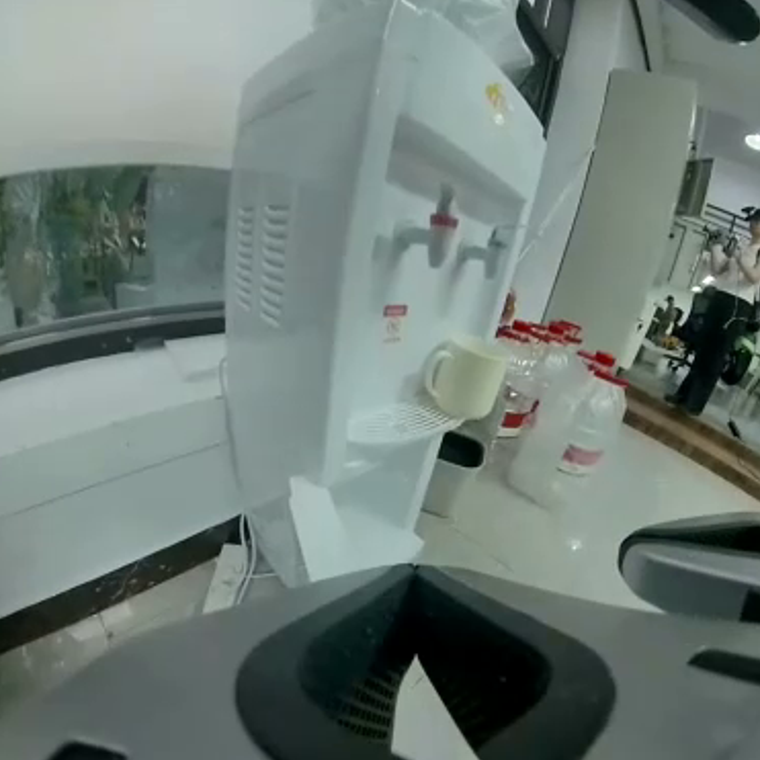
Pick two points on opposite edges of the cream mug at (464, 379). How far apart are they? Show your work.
Real size: about 10.0 cm
Edges: (427, 363), (499, 394)
Size in pixels = sqrt((499 - 427)^2 + (394 - 363)^2) = 78 px
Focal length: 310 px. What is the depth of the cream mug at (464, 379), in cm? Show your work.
Depth = focal length * real size / size in pixels = 310 * 10.0 / 78 = 39.7 cm
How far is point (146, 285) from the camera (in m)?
0.585
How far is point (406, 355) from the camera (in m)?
0.367
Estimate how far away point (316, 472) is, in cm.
32.0
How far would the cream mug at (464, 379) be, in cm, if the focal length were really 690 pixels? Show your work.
Depth = focal length * real size / size in pixels = 690 * 10.0 / 78 = 88.5 cm
